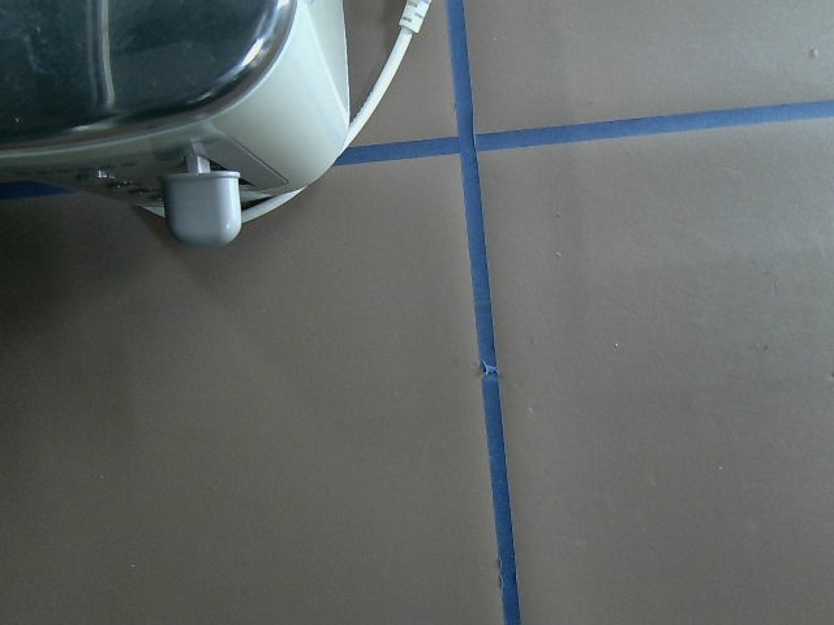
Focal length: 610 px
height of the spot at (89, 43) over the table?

7.2 in

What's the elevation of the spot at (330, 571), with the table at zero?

0.0 in

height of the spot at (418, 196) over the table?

0.0 in

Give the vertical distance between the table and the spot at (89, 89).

7.1 in

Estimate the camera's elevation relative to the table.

13.9 in

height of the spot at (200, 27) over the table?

7.1 in

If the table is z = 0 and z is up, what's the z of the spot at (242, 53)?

7.0 in

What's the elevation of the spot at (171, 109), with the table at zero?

7.0 in

